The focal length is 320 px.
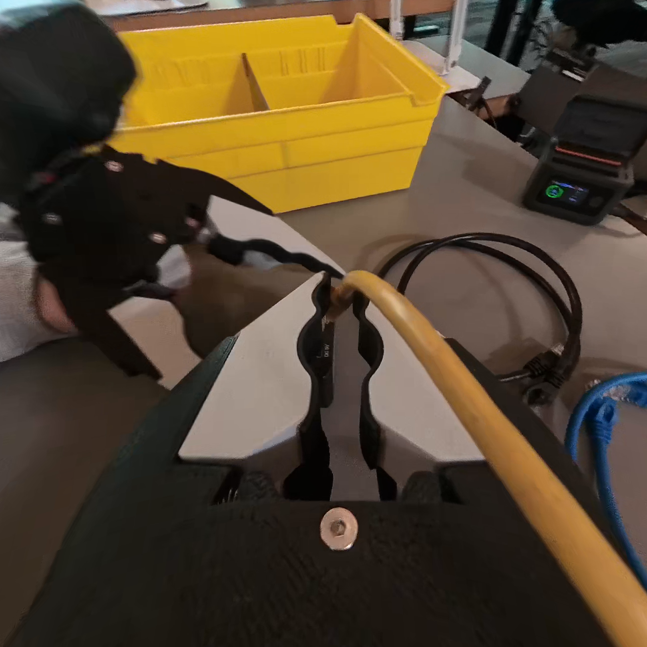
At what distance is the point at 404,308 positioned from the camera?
82mm

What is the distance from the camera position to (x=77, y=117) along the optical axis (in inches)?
3.69

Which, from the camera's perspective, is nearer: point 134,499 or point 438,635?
point 438,635

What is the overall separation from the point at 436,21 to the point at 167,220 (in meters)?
3.885

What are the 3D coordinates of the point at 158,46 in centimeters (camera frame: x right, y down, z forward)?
(-17.3, -29.6, 33.6)

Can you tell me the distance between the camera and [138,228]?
16.8cm

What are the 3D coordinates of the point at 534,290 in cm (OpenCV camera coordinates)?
(18.1, -2.9, 26.2)

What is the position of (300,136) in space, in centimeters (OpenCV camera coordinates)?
(-1.7, -15.2, 25.2)

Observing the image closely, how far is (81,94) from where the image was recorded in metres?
0.092

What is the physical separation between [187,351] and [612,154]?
39.4 cm

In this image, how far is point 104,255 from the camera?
0.160 meters

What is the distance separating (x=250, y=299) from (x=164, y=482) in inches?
8.35

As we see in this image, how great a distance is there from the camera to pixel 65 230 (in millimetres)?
155

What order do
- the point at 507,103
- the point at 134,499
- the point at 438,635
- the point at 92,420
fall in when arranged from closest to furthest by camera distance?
the point at 438,635 < the point at 134,499 < the point at 92,420 < the point at 507,103

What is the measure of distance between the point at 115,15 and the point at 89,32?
21.83 inches

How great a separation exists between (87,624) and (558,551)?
0.066 metres

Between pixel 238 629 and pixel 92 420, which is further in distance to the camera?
pixel 92 420

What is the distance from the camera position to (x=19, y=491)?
0.659 feet

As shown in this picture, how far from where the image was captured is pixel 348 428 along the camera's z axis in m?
0.210

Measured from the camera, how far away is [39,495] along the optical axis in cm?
20.0

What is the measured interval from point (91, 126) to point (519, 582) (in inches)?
5.82

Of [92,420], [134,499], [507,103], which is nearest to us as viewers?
[134,499]

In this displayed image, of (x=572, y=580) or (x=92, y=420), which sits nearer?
(x=572, y=580)
